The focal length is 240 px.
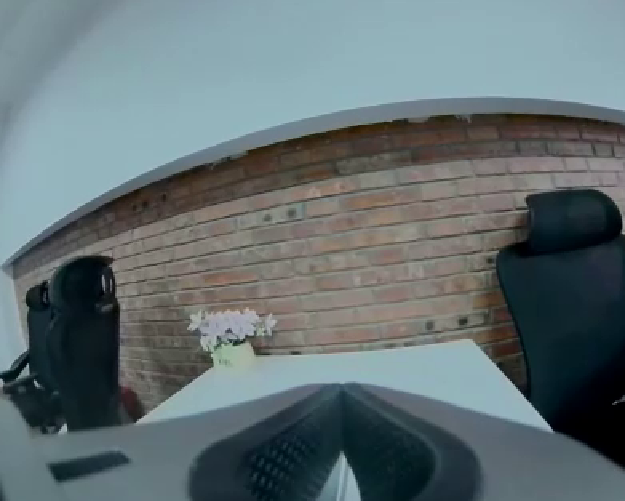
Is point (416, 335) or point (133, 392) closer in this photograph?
point (416, 335)

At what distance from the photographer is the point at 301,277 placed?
783mm

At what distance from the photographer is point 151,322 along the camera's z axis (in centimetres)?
95.5

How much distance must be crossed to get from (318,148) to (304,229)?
0.272 meters

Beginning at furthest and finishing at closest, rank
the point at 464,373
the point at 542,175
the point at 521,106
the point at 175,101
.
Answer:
1. the point at 175,101
2. the point at 542,175
3. the point at 521,106
4. the point at 464,373

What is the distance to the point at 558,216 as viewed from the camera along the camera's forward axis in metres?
0.470

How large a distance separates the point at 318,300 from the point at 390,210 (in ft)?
1.197

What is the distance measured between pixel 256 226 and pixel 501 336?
35.67 inches

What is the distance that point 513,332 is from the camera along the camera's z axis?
0.613 m

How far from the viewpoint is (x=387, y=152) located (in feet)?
2.327

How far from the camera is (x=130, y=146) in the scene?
790mm

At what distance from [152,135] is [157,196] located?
0.851 ft

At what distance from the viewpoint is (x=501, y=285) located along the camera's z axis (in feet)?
1.796

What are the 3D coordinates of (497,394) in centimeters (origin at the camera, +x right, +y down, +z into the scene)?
(35.4, 27.9, 34.1)

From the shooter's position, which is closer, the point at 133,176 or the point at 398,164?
the point at 398,164

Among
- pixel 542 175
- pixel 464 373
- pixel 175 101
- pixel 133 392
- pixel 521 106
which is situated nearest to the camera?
pixel 464 373

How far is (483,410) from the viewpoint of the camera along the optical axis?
31.6cm

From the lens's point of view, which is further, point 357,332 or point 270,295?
point 270,295

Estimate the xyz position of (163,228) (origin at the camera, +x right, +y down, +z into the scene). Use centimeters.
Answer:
(-60.8, -9.5, 92.2)

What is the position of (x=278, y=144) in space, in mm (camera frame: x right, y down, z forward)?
(-118, -359, 794)

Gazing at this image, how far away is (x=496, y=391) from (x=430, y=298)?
0.359 m

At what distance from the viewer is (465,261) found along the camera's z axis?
65.7 centimetres

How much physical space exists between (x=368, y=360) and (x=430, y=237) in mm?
412
